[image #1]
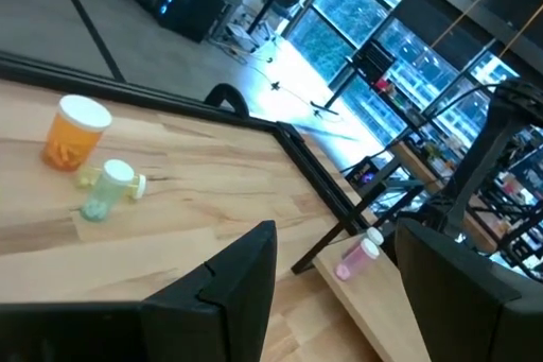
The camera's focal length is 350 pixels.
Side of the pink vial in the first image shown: right.
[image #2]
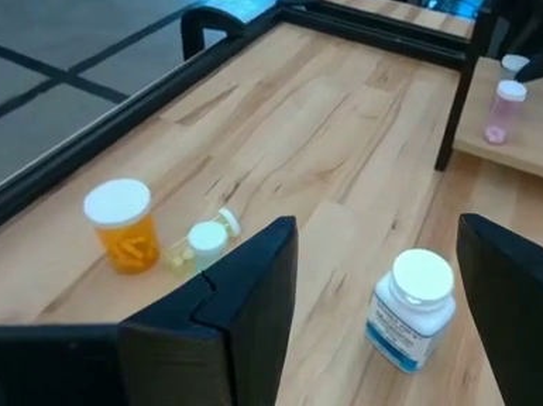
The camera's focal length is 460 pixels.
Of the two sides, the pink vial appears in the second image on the right.
